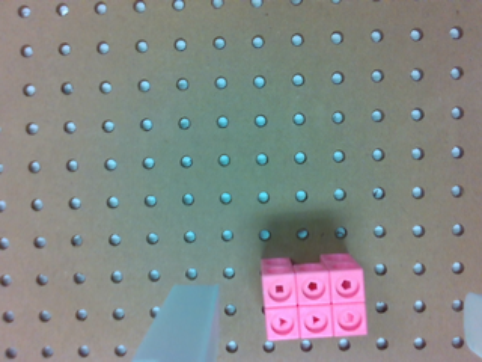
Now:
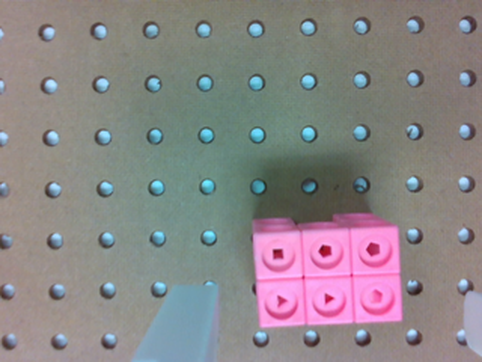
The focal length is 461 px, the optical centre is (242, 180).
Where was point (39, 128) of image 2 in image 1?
[104, 196]
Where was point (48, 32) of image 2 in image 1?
[109, 125]
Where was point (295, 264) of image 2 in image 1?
[292, 296]
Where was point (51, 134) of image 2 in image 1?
[113, 199]
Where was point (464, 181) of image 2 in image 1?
[417, 228]
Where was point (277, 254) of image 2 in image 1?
[279, 289]
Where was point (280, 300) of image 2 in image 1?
[281, 321]
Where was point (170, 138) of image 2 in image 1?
[199, 200]
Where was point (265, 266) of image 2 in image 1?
[270, 297]
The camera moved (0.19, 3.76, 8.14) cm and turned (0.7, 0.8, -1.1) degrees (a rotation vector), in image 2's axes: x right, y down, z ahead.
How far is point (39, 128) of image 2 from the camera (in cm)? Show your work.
In image 1: (104, 196)
Lens distortion: small
Corrected for the turn = (104, 196) rotated by (-0.7, -0.8, 1.1) degrees = (97, 199)
Parallax in y = 199 − 128 = 71 px
Pixels from centre = 199 − 180 = 19 px
Depth = (focal length × move down − pixels from centre × move ahead) ÷ parallax = (461 × 3.76 − 19 × 8.14) ÷ 71 = (1733.36 − 154.66) ÷ 71 = 1578.7 ÷ 71 = 22.2 cm
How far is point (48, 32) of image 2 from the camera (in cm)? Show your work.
In image 1: (109, 125)
Lens distortion: small
Corrected for the turn = (109, 125) rotated by (-0.7, -0.8, 1.1) degrees = (103, 128)
Parallax in y = 128 − 32 = 96 px
Pixels from centre = 128 − 180 = -52 px
Depth = (focal length × move down − pixels from centre × move ahead) ÷ parallax = (461 × 3.76 − (-52) × 8.14) ÷ 96 = (1733.36 − (-423.28)) ÷ 96 = 2156.64 ÷ 96 = 22.5 cm
